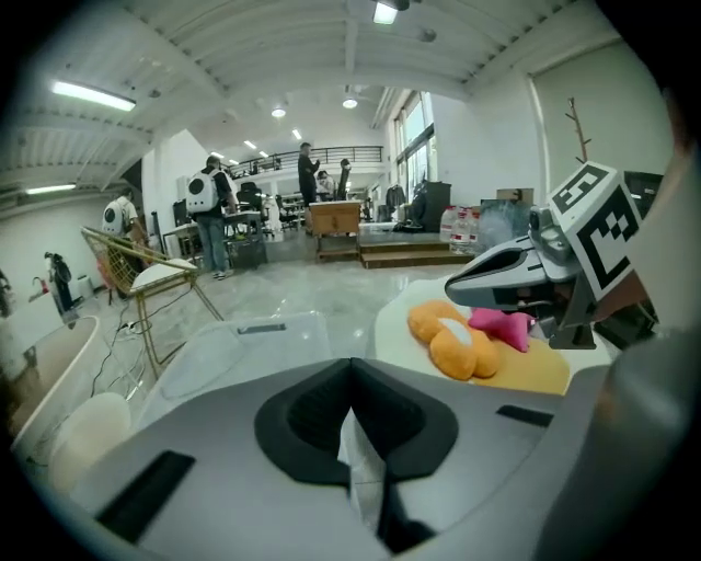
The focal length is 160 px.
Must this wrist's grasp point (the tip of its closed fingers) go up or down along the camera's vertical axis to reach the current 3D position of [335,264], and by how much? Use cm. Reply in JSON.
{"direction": "up", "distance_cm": 18.6}

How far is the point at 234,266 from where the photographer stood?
2.328m

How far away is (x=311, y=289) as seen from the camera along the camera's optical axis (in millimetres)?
1445

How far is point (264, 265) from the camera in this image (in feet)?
7.667

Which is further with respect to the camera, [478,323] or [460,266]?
[460,266]

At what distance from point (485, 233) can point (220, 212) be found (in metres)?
3.264

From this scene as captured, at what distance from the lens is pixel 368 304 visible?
1.167m

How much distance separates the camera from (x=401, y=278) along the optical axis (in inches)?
61.83

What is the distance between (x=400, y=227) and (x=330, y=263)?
4.871 ft

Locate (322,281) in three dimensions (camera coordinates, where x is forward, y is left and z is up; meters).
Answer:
(1.632, 0.255, -0.064)

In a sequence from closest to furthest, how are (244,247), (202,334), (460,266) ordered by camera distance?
(202,334)
(460,266)
(244,247)

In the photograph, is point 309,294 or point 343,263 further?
point 343,263

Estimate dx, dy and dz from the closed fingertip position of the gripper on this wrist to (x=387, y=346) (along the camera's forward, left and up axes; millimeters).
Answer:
(336, -105, -155)

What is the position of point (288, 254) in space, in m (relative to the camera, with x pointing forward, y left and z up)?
(2.492, 0.931, 0.312)

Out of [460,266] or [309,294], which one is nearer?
[309,294]

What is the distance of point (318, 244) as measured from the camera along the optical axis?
239.6 centimetres

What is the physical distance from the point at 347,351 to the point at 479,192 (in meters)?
3.068

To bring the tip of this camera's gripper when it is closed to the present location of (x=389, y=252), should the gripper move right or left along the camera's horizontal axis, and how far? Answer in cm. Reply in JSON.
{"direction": "right", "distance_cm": 55.0}

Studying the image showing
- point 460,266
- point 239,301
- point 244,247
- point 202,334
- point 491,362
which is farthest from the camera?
point 244,247

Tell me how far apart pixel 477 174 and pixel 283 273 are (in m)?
3.354

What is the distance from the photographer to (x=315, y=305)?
1.189 meters

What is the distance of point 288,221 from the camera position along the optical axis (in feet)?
15.816

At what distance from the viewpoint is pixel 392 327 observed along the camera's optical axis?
0.505 metres

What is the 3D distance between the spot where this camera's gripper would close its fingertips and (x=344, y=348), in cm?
72.2

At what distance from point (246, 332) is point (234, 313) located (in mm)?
787

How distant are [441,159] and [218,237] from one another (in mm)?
4412

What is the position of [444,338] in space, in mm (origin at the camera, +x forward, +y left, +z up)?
(372, -246, -163)
